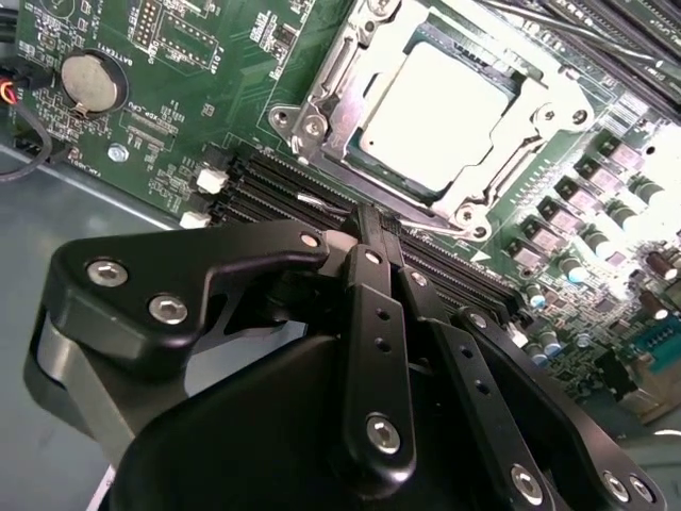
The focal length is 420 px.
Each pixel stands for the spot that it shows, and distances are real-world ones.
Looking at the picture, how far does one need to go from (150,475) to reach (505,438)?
0.187 ft

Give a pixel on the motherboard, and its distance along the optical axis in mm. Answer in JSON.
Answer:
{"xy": [203, 96], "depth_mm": 156}

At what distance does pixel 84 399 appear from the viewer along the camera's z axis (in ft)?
0.227

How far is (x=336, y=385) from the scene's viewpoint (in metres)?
0.073

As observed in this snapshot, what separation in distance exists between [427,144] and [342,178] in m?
0.036

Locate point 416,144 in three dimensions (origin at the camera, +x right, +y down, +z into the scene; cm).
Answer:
(2.8, -4.0, 15.3)

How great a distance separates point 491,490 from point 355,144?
0.400 ft

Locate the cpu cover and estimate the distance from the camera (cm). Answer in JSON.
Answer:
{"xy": [532, 112], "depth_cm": 14.5}

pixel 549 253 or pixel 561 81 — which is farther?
pixel 549 253

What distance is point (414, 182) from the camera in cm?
16.5

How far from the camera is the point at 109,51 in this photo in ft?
0.493

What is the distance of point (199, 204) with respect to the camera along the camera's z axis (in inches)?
6.35

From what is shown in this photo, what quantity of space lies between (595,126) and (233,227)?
136mm

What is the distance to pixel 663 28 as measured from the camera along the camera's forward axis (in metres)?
0.134

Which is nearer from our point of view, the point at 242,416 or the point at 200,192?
the point at 242,416

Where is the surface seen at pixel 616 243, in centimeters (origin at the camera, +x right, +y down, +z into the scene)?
(11.8, -0.4, 17.7)

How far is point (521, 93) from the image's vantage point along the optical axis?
0.141 meters

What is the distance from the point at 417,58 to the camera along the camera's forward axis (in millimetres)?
138

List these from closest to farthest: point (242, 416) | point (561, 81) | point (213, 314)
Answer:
1. point (242, 416)
2. point (213, 314)
3. point (561, 81)
